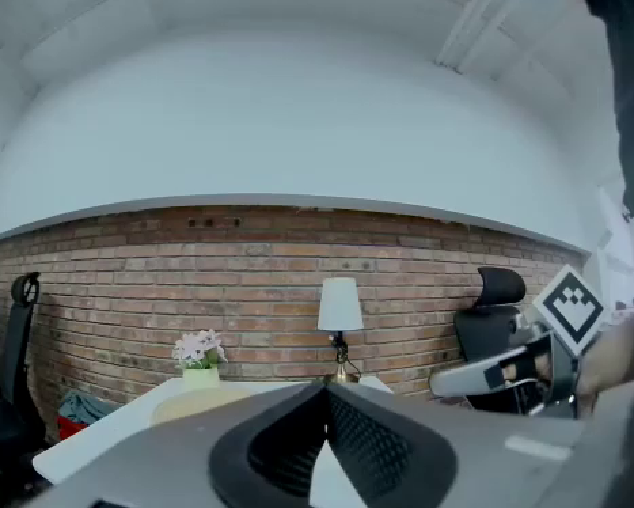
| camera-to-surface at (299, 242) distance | 84.0 cm |
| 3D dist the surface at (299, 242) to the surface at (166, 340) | 68.3 cm |
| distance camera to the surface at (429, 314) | 83.5 cm |
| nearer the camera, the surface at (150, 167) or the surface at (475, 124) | the surface at (150, 167) |
